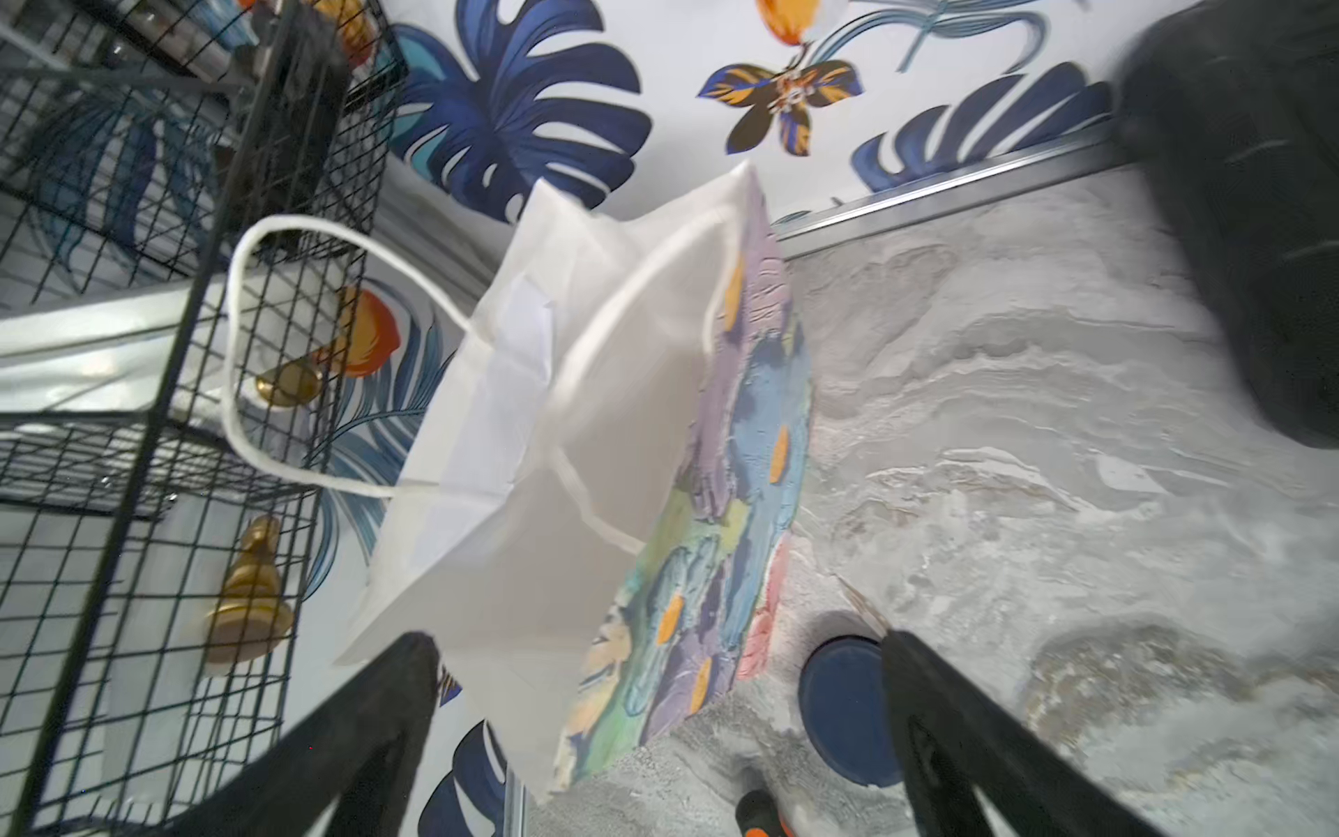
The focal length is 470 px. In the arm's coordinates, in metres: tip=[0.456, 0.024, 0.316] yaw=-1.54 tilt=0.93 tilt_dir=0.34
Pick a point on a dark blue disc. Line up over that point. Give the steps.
Dark blue disc: at (844, 707)
Where the gripper would land: (811, 622)
Error right in the image ≈ 0.017 m
Error up in the image ≈ -0.049 m
Image right, in the arm's axes = (cos(yaw), sin(yaw)) = (cos(-1.54), sin(-1.54)) = (0.031, -1.000)
Image up, in the arm's axes = (-sin(yaw), cos(yaw)) = (1.000, 0.031)
Move = error right × image right + error up × image up = 0.017 × (0.031, -1.000) + (-0.049) × (1.000, 0.031) = (-0.048, -0.019) m
New position = tip + move = (0.456, 0.024) + (-0.048, -0.019) = (0.408, 0.005) m
Distance to move = √((-0.048)² + (-0.019)²) = 0.052 m
Lined up to begin with (within 0.02 m)? 0.052 ≥ 0.02, so no
